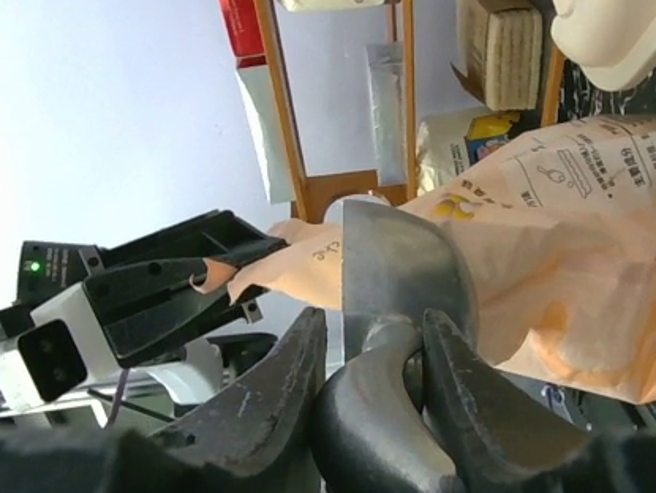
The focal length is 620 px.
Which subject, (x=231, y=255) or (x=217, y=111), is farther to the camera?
(x=217, y=111)

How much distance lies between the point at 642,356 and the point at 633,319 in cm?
2.0

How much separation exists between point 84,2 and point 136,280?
61.1 centimetres

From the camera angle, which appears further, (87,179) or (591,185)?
(87,179)

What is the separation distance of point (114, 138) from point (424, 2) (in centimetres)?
48.6

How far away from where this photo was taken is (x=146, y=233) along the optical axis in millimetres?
1020

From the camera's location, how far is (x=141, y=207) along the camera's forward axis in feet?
3.27

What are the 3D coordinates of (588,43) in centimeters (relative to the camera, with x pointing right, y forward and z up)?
(12.6, 28.8, 9.9)

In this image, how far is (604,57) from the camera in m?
0.29

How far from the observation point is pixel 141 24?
85.2cm

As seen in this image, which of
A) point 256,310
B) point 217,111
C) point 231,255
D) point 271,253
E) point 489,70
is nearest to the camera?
point 271,253

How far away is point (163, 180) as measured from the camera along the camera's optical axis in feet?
3.19

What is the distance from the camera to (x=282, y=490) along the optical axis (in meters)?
0.07

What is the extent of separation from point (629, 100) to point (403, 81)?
0.22 m

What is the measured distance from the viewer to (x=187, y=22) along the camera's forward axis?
0.85 metres

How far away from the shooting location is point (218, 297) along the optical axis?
37.4 cm

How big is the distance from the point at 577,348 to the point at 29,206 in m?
0.95

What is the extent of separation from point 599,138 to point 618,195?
0.095ft

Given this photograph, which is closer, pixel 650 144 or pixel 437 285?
pixel 437 285

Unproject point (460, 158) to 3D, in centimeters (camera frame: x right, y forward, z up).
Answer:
(14.6, 67.1, 9.7)

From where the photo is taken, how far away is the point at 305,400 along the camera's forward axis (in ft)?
0.31

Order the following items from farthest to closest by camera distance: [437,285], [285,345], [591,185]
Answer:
[591,185]
[437,285]
[285,345]

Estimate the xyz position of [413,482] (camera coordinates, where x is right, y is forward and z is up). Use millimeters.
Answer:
(12, 83, -32)
